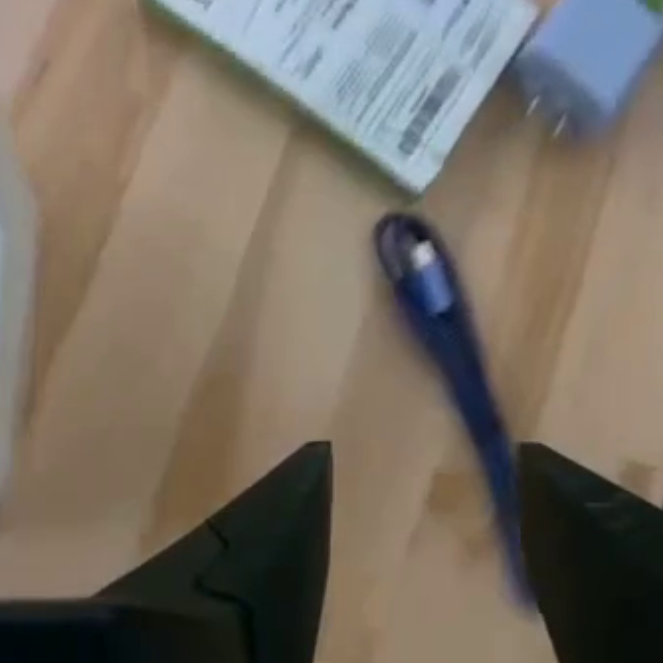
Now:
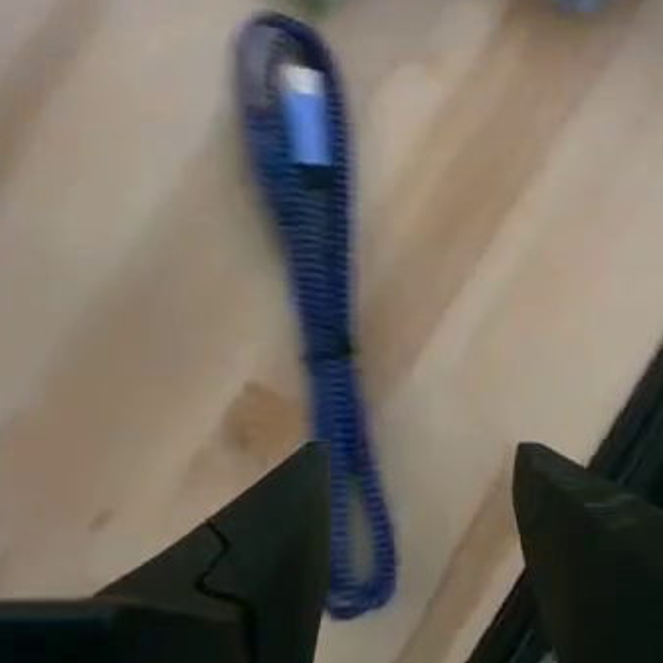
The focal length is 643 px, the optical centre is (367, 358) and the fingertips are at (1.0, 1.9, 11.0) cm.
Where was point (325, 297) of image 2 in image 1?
[474, 397]
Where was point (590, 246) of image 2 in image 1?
[637, 298]
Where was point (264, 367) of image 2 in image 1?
[444, 456]
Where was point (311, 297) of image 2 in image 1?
[465, 399]
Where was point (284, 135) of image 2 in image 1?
[419, 295]
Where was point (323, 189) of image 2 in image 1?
[452, 320]
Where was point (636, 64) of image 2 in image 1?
[634, 162]
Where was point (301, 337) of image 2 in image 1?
[465, 428]
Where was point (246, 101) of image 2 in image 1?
[391, 277]
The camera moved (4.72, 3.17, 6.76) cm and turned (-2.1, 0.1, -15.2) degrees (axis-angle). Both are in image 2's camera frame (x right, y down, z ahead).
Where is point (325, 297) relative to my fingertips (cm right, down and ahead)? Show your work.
In image 1: (474, 397)
Lens distortion: small
With the camera's turn undone = (474, 397) rotated by (2.1, -0.1, 15.2) degrees = (462, 400)
Disparity in x = 462 − 325 = 137 px
Pixels from centre = 462 − 367 = 95 px
Depth = (focal length × move right − pixels from centre × move ahead) ÷ disparity = (643 × 4.72 − 95 × 6.76) ÷ 137 = (3034.96 − 642.2) ÷ 137 = 2392.76 ÷ 137 = 17.5 cm
Right of the camera = (x − centre x) × depth ÷ focal length = (325 − 367) × 17.5 ÷ 643 = -1.1 cm
Down from the camera = (y − centre y) × depth ÷ focal length = (297 − 358) × 17.5 ÷ 643 = -1.7 cm
Offset = (right, down, depth) − fingertips = (-1.1, -1.7, 17.5) − (1.0, 1.9, 11.0) = (-2.1, -3.6, 6.5) cm
Between the fingers? no
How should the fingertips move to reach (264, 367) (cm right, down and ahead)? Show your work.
In image 1: (444, 456)
Lens distortion: small
With the camera's turn undone = (444, 456) rotated by (2.1, -0.1, 15.2) degrees = (417, 449)
Disparity in x = 417 − 264 = 153 px
Pixels from centre = 417 − 367 = 50 px
Depth = (focal length × move right − pixels from centre × move ahead) ÷ disparity = (643 × 4.72 − 50 × 6.76) ÷ 153 = (3034.96 − 338) ÷ 153 = 2696.96 ÷ 153 = 17.6 cm
Right of the camera = (x − centre x) × depth ÷ focal length = (264 − 367) × 17.6 ÷ 643 = -2.8 cm
Down from the camera = (y − centre y) × depth ÷ focal length = (367 − 358) × 17.6 ÷ 643 = 0.2 cm
Offset = (right, down, depth) − fingertips = (-2.8, 0.2, 17.6) − (1.0, 1.9, 11.0) = (-3.8, -1.7, 6.6) cm
Between the fingers? no
